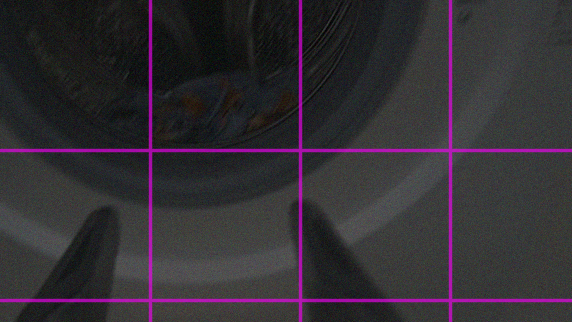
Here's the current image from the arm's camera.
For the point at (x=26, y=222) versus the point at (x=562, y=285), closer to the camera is the point at (x=26, y=222).
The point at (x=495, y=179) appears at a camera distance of 40 cm.
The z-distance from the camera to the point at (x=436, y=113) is 39 cm.
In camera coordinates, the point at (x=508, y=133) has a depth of 38 cm.
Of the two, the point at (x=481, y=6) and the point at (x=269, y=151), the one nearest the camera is the point at (x=481, y=6).
